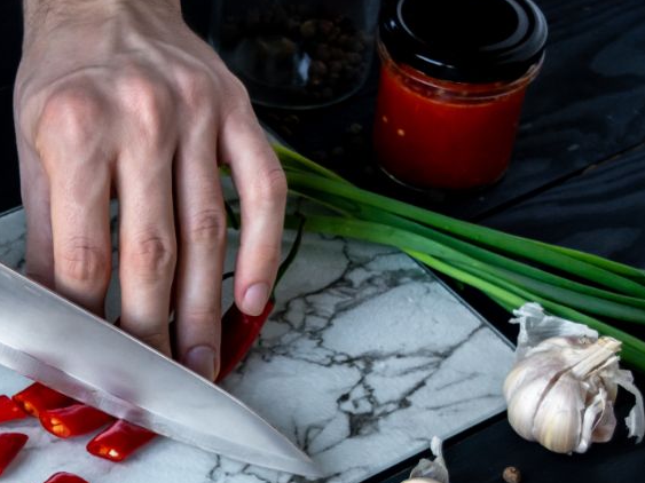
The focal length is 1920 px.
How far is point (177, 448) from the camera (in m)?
0.64
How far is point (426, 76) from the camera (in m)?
0.67
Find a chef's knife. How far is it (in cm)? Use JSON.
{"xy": [30, 325], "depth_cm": 62.3}
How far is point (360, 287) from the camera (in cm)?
68.5
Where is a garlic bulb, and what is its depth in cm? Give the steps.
Pixel: (566, 385)
Endpoints: (516, 310), (605, 440)
Apparent size = sqrt((605 - 516)**2 + (440 - 310)**2) = 158 px
Physical size ~ 5.1 cm
Depth = focal length * physical size / apparent size = 1920 * 5.1 / 158 = 62.0 cm
